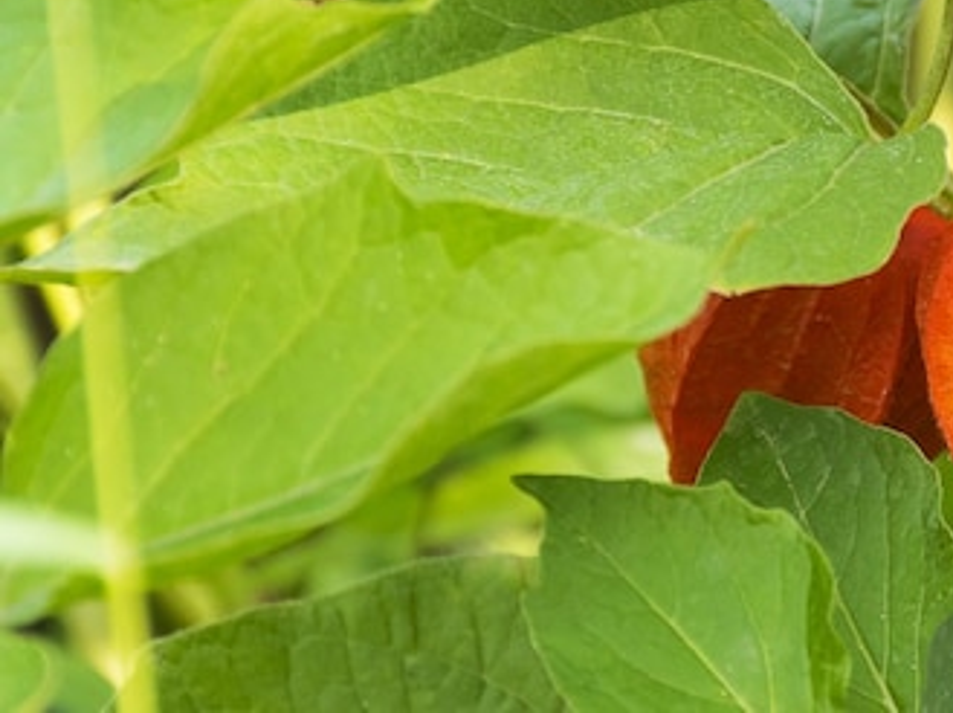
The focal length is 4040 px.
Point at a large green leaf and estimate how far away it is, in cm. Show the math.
Position in the image: (572, 126)
Endpoints: (33, 265), (937, 134)
Size in pixels = √((937 − 33)² + (265 − 134)²) = 913 px
True size ≈ 12.5 cm
Depth = focal length × true size / size in pixels = 4040 × 12.5 / 913 = 55.3 cm
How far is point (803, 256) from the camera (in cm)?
51.7
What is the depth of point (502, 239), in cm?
48.0
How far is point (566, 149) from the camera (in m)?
0.548
